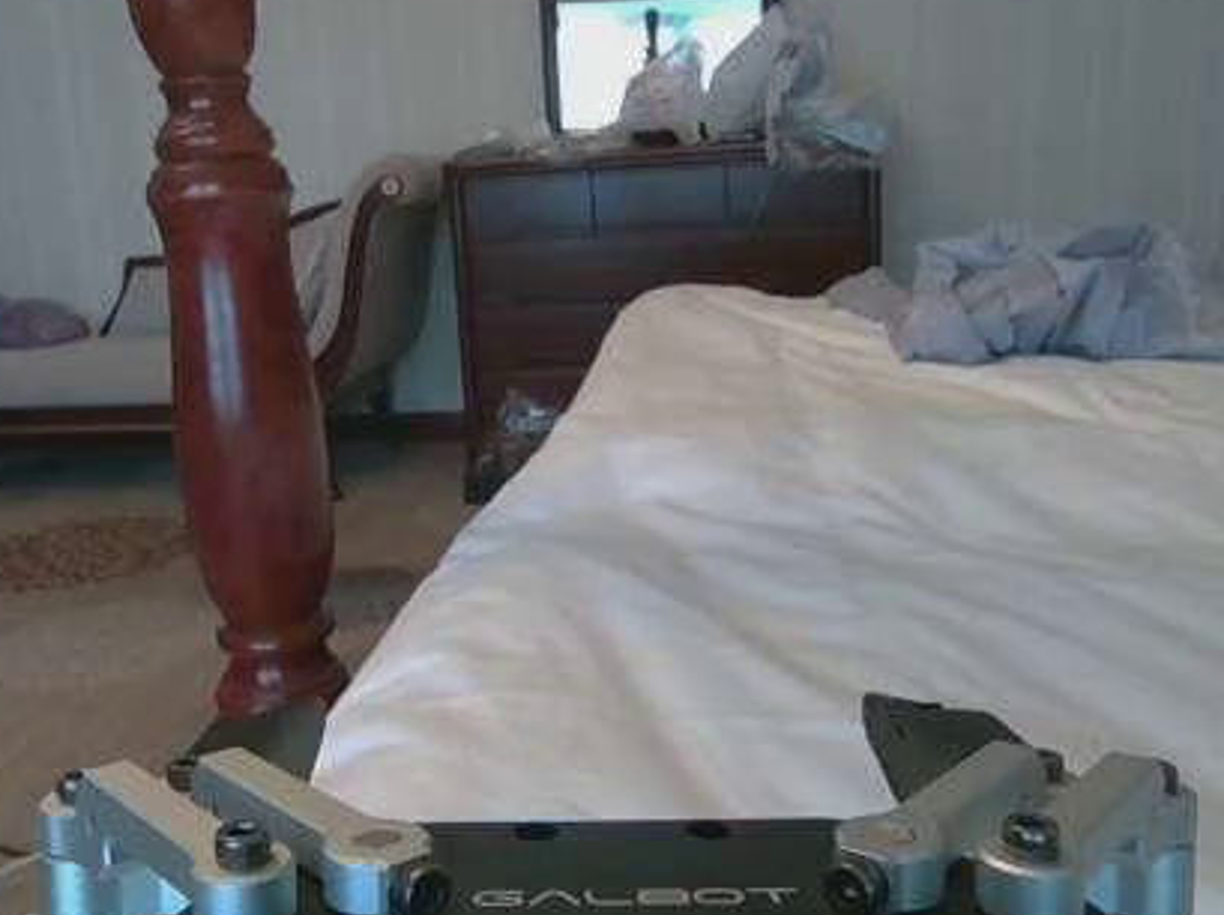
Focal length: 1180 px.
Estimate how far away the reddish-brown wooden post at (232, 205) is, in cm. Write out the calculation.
True size ≈ 7.9 cm
Opposite edges: (157, 215), (287, 199)
Apparent size = sqrt((287 - 157)^2 + (215 - 199)^2) = 131 px
Depth = focal length * true size / apparent size = 1180 * 7.9 / 131 = 71.2 cm
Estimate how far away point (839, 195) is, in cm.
304.8
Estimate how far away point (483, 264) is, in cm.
322.6
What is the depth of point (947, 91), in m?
3.410
